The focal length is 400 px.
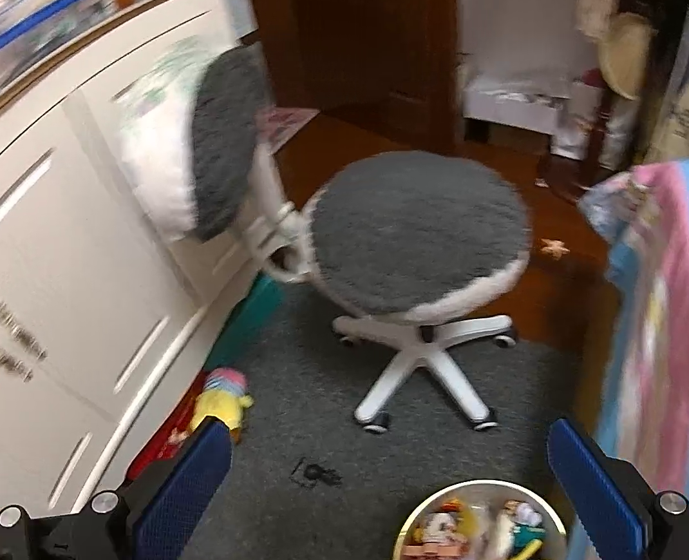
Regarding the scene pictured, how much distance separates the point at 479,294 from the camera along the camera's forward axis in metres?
0.472

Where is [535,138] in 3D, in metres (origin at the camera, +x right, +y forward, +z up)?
(0.687, 1.292, 0.540)

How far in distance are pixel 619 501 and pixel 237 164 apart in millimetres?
429

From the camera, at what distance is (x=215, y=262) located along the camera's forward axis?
30.39 inches

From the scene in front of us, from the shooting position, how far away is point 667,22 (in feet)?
2.152

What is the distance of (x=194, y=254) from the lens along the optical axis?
718 millimetres

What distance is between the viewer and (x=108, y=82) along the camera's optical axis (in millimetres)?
455

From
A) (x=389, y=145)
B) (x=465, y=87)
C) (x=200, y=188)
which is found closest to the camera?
(x=200, y=188)

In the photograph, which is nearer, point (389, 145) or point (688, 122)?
point (688, 122)

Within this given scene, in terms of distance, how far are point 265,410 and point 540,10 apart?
146.5 cm

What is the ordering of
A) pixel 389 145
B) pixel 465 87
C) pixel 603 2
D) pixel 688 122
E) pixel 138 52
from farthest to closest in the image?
pixel 389 145 > pixel 465 87 > pixel 688 122 > pixel 603 2 > pixel 138 52

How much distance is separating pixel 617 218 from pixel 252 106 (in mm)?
676

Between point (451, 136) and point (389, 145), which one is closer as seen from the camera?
point (451, 136)

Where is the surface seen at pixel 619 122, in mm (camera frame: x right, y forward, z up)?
(893, 1027, 556)

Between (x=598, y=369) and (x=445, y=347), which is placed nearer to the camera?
(x=598, y=369)

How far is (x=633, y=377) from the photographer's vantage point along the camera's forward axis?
1.358 ft

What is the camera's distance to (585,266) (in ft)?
3.243

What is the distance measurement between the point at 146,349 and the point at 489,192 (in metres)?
0.653

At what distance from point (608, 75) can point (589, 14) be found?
0.282m

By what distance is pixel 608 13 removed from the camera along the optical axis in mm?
634

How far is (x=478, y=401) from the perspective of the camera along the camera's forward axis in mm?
740

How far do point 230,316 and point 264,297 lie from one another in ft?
0.367

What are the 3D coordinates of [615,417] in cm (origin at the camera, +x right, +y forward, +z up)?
(35.8, 42.0, -18.1)
